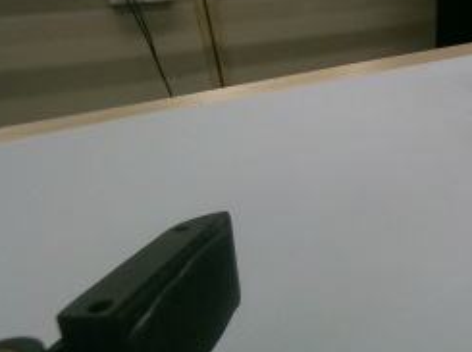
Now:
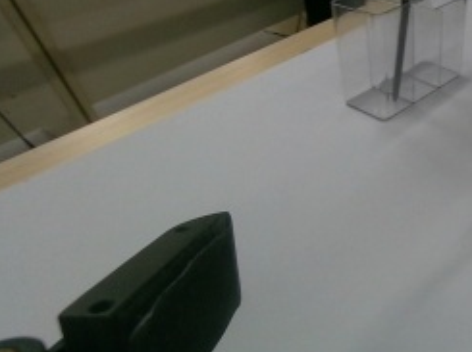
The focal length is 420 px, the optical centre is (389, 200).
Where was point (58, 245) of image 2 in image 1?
[216, 152]
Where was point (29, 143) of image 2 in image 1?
hidden
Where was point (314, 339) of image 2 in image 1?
[425, 269]
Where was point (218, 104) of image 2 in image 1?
[362, 83]
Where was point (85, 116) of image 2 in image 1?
hidden
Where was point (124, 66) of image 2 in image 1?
[269, 69]
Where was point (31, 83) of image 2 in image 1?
[196, 69]
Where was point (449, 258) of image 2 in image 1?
out of view
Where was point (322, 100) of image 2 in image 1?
[456, 97]
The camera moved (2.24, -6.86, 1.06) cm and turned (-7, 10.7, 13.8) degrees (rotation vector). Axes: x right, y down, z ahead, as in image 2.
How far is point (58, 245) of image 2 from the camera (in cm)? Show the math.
Same point in image 1: (216, 152)
Lens distortion: small
Without the rotation = (216, 152) rotated by (7, -10.7, -13.8) degrees = (98, 150)
Disparity in y = 150 − 245 = -95 px
Pixels from centre = 150 − 200 = -50 px
Depth = (focal length × move down − pixels from centre × move ahead) ÷ disparity = (420 × (-6.86) − (-50) × 1.06) ÷ (-95) = (-2881.2 − (-53)) ÷ (-95) = -2828.2 ÷ (-95) = 29.8 cm
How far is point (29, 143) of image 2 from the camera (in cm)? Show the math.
Same point in image 1: hidden, so can't triangulate
Depth by eye ≈ 125.2 cm
